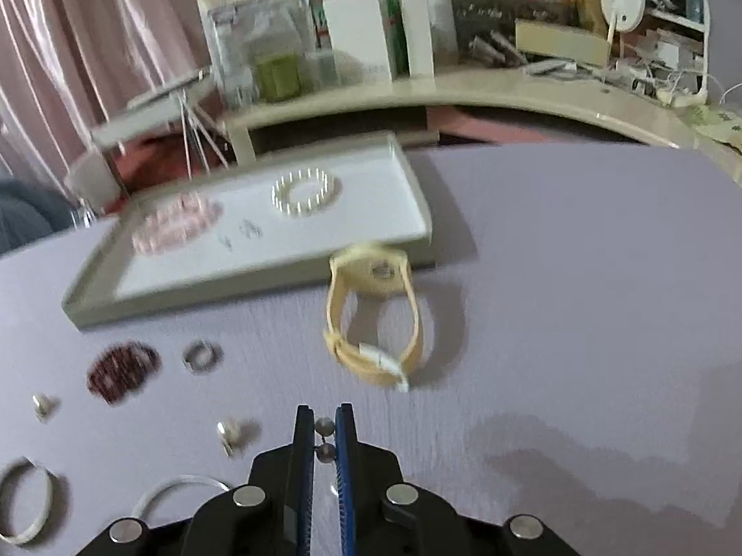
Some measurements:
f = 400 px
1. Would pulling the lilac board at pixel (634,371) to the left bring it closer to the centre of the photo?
yes
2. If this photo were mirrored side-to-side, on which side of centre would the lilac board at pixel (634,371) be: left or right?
left
